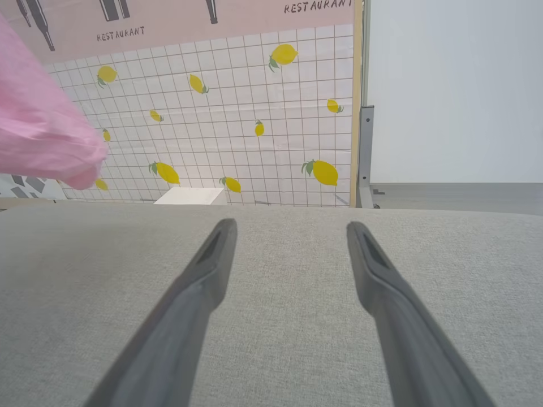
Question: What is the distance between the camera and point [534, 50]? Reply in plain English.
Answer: 28.0 inches.

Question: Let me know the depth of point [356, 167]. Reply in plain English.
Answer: Point [356, 167] sits about 33.8 inches away.

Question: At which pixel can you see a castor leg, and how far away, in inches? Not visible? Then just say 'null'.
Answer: null

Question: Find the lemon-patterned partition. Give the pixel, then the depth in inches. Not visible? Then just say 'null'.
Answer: [237, 112], 34.1 inches

